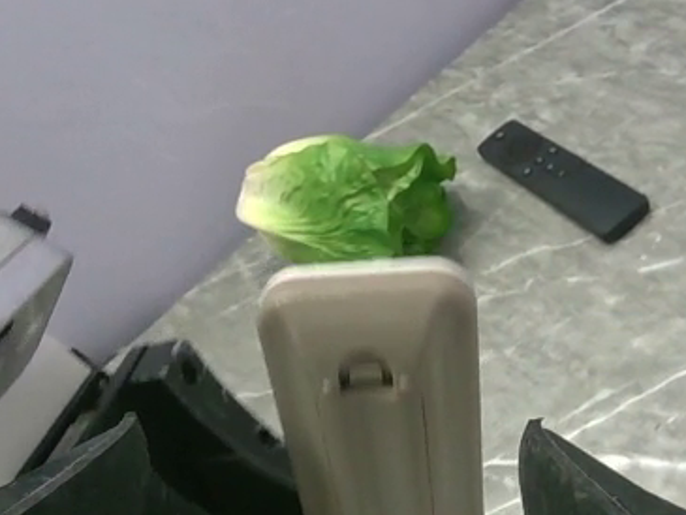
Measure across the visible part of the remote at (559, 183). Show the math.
Physical span ≈ 3.9 cm
Endpoints: (548, 202), (577, 156)
Span in the image = sqrt((577 - 548)^2 + (202 - 156)^2) = 54 px
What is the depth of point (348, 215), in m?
0.491
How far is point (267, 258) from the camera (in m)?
0.641
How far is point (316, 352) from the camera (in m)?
0.161
